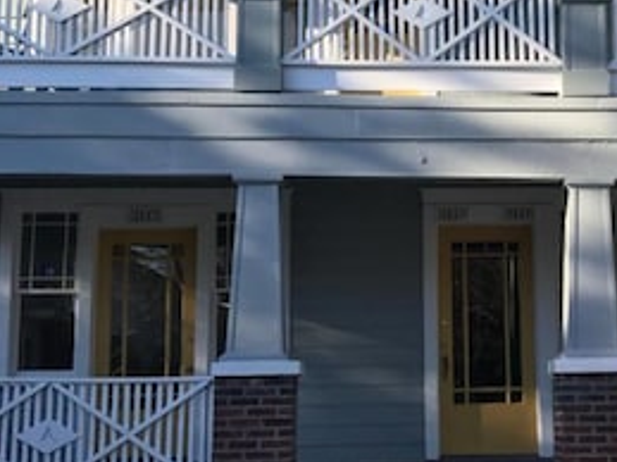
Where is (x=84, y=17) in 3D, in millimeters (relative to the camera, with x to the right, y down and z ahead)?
(-1670, -1610, 8974)

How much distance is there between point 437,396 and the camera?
10257 millimetres

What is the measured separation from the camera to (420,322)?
409 inches

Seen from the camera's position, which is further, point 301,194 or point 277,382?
point 301,194

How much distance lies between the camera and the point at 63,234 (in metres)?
10.8

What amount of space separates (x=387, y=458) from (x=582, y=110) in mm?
3636

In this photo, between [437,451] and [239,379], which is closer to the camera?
[239,379]

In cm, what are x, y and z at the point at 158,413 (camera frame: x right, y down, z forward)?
(-106, 131, 856)

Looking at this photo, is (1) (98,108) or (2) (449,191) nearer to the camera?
(1) (98,108)

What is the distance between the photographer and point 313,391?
10379 millimetres

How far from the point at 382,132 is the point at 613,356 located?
236 cm

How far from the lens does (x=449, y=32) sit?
887cm

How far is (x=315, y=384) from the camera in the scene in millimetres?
10390

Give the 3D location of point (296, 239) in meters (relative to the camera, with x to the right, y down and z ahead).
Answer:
(-0.10, 0.07, 10.59)

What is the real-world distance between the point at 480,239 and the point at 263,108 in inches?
112

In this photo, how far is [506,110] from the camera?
28.1 feet

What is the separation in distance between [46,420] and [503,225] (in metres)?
4.32

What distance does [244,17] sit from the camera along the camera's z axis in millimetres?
8774

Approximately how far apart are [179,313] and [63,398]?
2095 millimetres

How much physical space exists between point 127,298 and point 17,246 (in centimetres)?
107

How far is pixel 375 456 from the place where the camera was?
10.2 m
